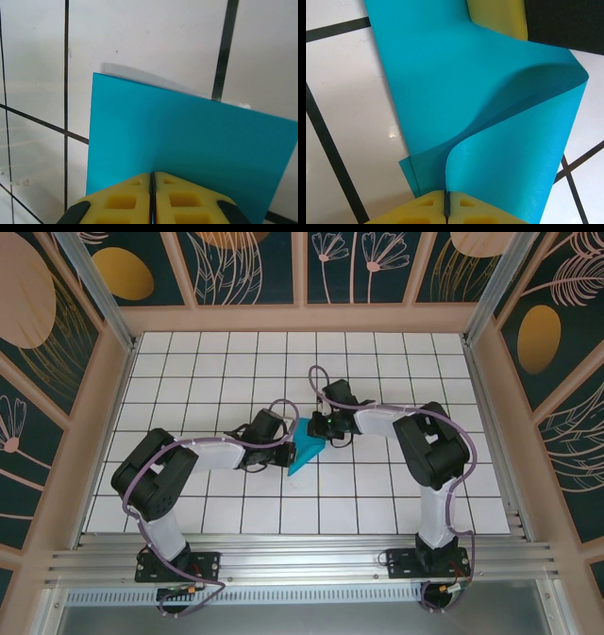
How much distance separates the camera from the sheet seen at (x=451, y=82)? Give it in mm.
100 millimetres
distance the sheet seen at (x=451, y=82) and pixel (x=433, y=138)
Give it in mm.
25 millimetres
Is it more than 40 millimetres from the camera to pixel (x=371, y=187)?
yes
Camera distance of pixel (x=519, y=140)? Give it in mm.
107 millimetres
What's nearer the camera in this picture, pixel (x=541, y=204) or pixel (x=383, y=171)?
pixel (x=383, y=171)
How far off is pixel (x=414, y=40) from whoever took this picture? Give it in mm.
95 millimetres
how far away is pixel (x=416, y=187) from the camera in this shot
Give it in mm.
92 millimetres
